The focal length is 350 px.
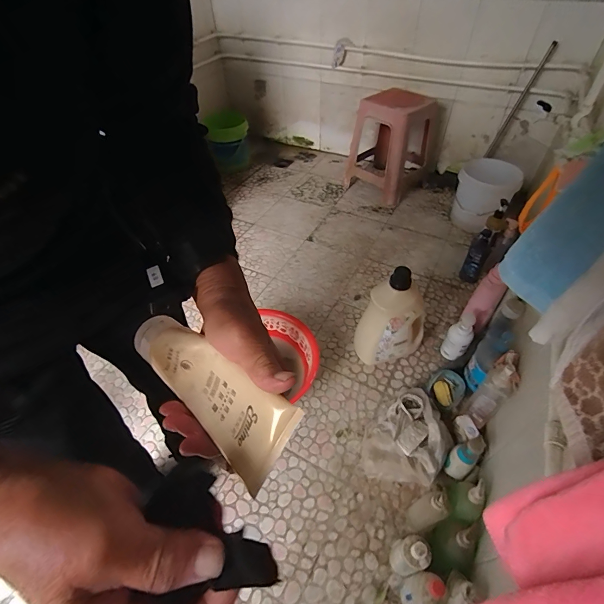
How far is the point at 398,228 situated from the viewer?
1.751 meters

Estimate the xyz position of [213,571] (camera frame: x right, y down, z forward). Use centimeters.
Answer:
(-4.8, 14.7, 18.9)

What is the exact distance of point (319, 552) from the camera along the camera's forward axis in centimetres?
83.6

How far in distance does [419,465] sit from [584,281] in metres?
0.789

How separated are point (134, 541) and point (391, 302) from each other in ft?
2.967

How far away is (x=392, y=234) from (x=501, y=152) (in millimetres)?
817

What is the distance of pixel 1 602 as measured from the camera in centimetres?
81.0

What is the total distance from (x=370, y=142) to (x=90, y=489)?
224.9cm

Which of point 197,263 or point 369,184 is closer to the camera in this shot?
point 197,263

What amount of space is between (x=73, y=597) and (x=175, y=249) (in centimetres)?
26.5

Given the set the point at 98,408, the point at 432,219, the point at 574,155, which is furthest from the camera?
the point at 432,219

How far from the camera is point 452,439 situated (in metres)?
1.024

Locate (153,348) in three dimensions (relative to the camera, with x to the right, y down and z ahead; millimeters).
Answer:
(-142, 45, 331)

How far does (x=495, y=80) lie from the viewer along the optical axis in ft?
5.608

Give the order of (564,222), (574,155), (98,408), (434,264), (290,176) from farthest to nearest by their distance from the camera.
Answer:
(290,176) > (434,264) > (574,155) > (98,408) > (564,222)

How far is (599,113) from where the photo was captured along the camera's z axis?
1.116m

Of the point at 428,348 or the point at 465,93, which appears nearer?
the point at 428,348

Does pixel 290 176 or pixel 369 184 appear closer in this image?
pixel 369 184

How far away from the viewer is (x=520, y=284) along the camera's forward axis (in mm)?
340

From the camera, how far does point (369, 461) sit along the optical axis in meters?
0.946

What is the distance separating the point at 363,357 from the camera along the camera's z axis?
1.195 meters

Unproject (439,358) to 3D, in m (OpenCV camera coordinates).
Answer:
(0.493, 0.201, 1.241)

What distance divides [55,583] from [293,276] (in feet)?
4.699
